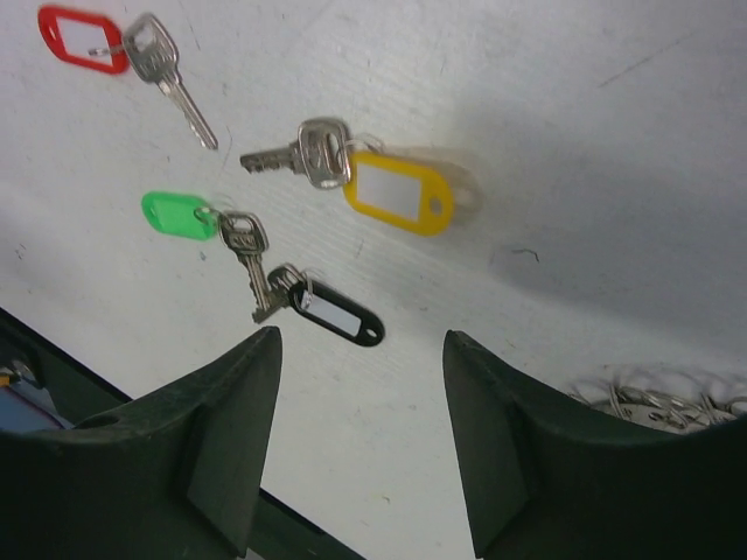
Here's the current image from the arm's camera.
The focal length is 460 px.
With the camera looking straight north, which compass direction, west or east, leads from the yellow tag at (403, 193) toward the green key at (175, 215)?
West.
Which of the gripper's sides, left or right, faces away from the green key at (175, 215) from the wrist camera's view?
Right.
